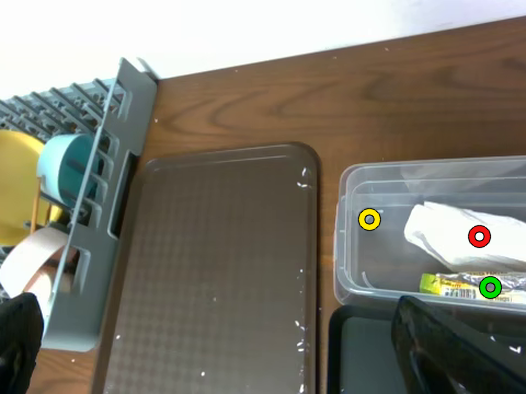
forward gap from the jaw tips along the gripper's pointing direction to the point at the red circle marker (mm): 244
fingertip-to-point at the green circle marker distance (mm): 363
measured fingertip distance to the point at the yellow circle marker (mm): 391
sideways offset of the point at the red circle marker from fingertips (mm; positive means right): +274
